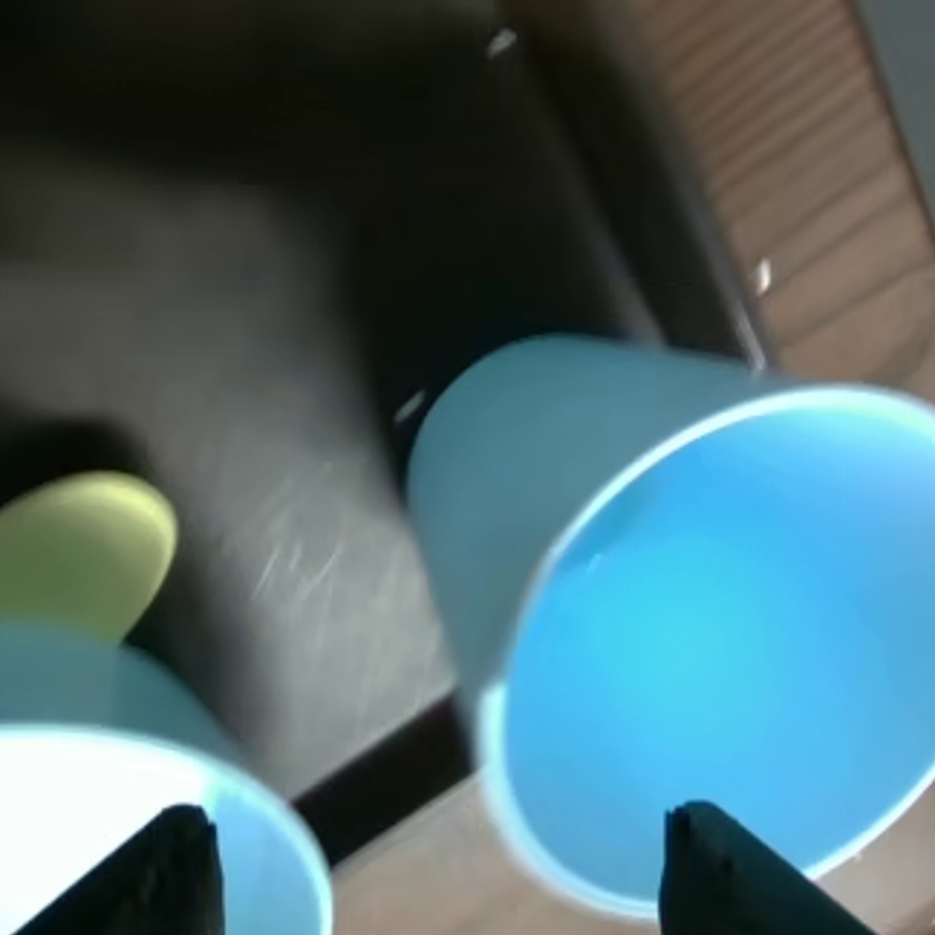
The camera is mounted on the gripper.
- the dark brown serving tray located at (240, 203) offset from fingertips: left by 1 inch, then up by 2 inches, then forward by 4 inches
